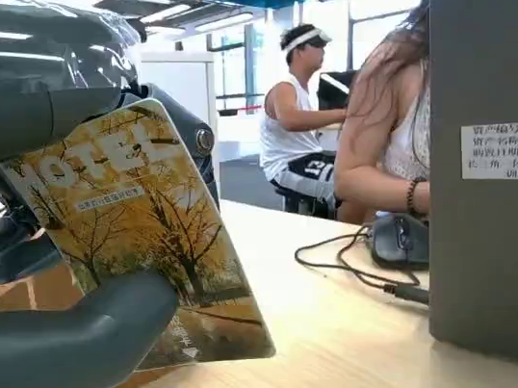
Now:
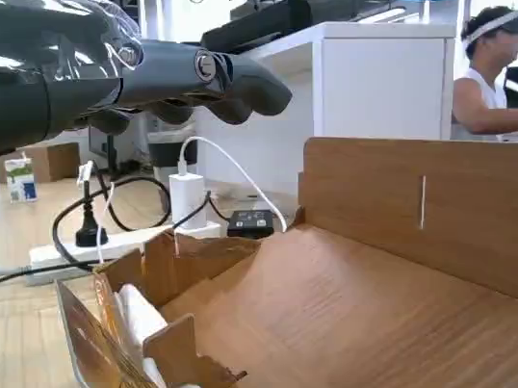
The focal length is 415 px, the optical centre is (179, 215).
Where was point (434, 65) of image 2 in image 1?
[201, 82]
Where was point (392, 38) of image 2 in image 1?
[166, 62]
